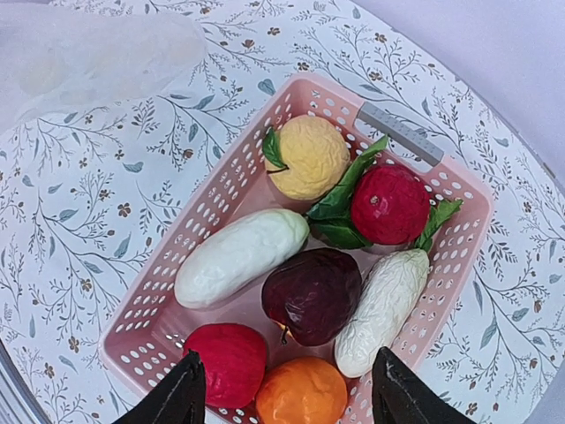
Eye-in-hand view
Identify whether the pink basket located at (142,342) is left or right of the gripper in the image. left
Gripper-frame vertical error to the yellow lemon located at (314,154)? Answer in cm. 2.8 cm up
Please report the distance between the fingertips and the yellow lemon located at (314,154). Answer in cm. about 16.9 cm
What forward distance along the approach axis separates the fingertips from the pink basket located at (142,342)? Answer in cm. about 10.1 cm
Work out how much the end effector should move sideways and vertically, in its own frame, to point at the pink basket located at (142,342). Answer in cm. 13.0 cm left / 12.2 cm down
